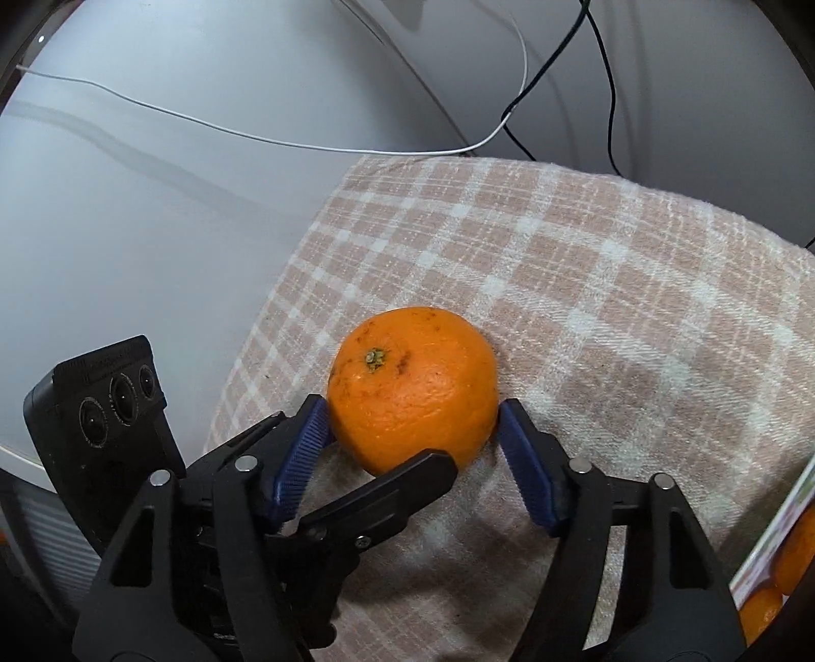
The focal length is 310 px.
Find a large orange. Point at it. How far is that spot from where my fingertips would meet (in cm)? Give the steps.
Where the fingertips would meet: at (412, 407), depth ≈ 12.9 cm
Large orange: at (414, 376), depth ≈ 10.3 cm
Ahead = object depth - fingertip depth = 10.3 - 12.9 = -2.6 cm
Right of the fingertips ≈ 0.0 cm
Down from the fingertips ≈ -1.8 cm
Distance = √(ahead² + right² + down²) = √((-2.6)² + 0.0² + (-1.8)²) = 3.2 cm
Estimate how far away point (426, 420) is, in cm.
9.8
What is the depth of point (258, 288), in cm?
28.8
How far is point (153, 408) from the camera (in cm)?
11.2
